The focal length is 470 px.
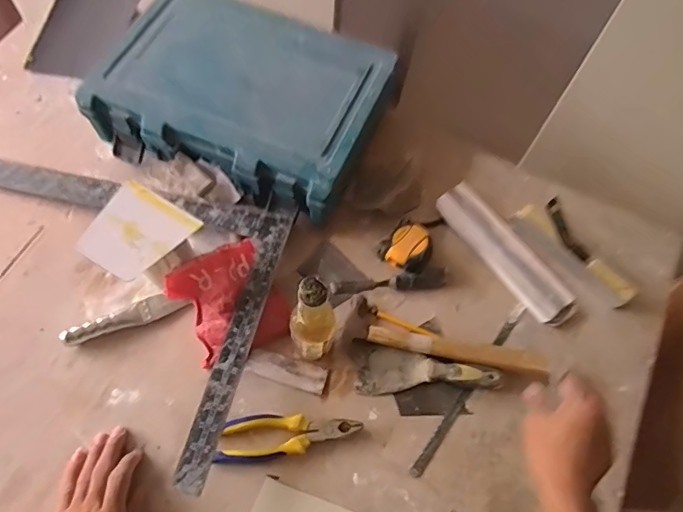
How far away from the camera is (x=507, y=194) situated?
0.799 metres

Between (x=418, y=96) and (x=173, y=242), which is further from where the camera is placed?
(x=418, y=96)

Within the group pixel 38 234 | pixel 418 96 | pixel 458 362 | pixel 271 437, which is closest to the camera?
pixel 271 437

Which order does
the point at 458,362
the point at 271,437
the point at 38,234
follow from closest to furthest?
1. the point at 271,437
2. the point at 458,362
3. the point at 38,234

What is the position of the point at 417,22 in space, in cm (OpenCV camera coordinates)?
(27.3, -83.3, 183.5)

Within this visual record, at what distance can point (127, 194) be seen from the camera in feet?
2.023

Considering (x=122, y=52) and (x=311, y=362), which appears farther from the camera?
(x=122, y=52)

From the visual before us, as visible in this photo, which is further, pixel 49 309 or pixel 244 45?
pixel 244 45

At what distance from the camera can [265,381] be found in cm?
64.3

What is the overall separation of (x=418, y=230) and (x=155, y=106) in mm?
428

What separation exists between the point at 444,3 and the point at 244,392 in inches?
66.29

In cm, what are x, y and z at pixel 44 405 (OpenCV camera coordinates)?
(-39.8, 20.2, 61.2)

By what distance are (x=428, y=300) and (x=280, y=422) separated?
28.4cm

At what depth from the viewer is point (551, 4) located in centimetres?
178.1

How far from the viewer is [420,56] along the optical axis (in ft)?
6.343

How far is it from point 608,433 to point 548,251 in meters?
0.344

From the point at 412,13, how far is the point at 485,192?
1261 mm

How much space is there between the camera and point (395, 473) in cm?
59.5

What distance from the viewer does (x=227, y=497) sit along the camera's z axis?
568 mm

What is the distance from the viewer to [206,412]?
561 millimetres

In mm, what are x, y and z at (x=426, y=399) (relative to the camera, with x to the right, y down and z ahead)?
(118, 203, 645)

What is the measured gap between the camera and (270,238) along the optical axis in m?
0.710

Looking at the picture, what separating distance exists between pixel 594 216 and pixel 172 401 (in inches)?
28.25
